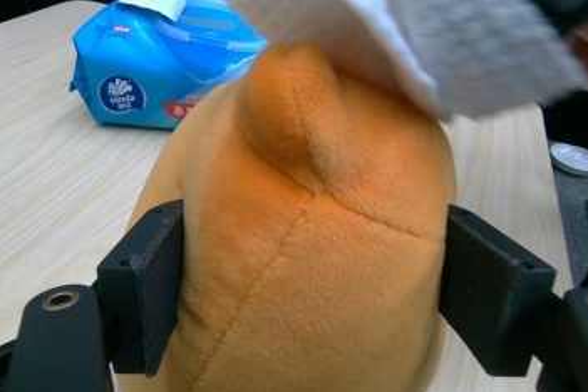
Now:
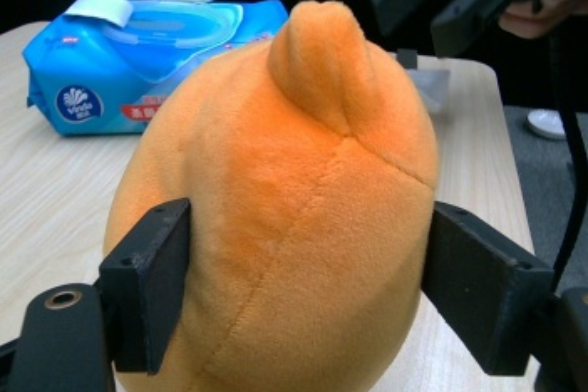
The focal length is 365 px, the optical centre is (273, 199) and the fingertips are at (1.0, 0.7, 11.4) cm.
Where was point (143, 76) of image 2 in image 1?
[191, 75]
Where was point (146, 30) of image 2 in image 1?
[198, 28]
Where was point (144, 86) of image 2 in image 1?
[191, 85]
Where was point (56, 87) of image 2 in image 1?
[101, 76]
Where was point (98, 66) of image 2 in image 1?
[146, 59]
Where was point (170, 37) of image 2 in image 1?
[221, 38]
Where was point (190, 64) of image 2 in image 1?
[240, 69]
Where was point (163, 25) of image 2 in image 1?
[214, 24]
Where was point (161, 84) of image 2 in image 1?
[208, 86]
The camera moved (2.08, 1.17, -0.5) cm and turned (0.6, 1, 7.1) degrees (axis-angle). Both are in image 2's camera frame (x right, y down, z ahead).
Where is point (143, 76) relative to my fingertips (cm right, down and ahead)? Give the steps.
In image 1: (191, 75)
Lens distortion: small
With the camera's turn undone = (191, 75) rotated by (-0.6, -1, -7.1) degrees = (170, 90)
Shift in x = 170 - 143 = 27 px
Pixels from centre = 170 - 273 = -103 px
Depth = (focal length * move right - pixels from centre * move ahead) / shift = (365 * 2.08 - (-103) * (-0.5)) / 27 = (759.2 - 51.5) / 27 = 707.7 / 27 = 26.2 cm
Right of the camera = (x - centre x) * depth / focal length = (143 - 273) * 26.2 / 365 = -9.3 cm
Down from the camera = (y - centre y) * depth / focal length = (76 - 199) * 26.2 / 365 = -8.8 cm
Offset = (right, down, depth) - fingertips = (-9.3, -8.8, 26.2) - (1.0, 0.7, 11.4) = (-10.3, -9.5, 14.8) cm
Would the fingertips close on that exact spot? no
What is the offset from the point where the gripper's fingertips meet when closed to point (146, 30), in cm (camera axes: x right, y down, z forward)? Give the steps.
In image 1: (198, 28)
Lens distortion: small
With the camera's turn undone = (198, 28) rotated by (-0.6, -1, -7.1) degrees = (171, 43)
Shift in x = 171 - 146 = 25 px
Pixels from centre = 171 - 273 = -102 px
Depth = (focal length * move right - pixels from centre * move ahead) / shift = (365 * 2.08 - (-102) * (-0.5)) / 25 = (759.2 - 51) / 25 = 708.2 / 25 = 28.3 cm
Right of the camera = (x - centre x) * depth / focal length = (146 - 273) * 28.3 / 365 = -9.8 cm
Down from the camera = (y - centre y) * depth / focal length = (30 - 199) * 28.3 / 365 = -13.1 cm
Offset = (right, down, depth) - fingertips = (-9.8, -13.1, 28.3) - (1.0, 0.7, 11.4) = (-10.8, -13.8, 16.9) cm
Would the fingertips close on that exact spot? no
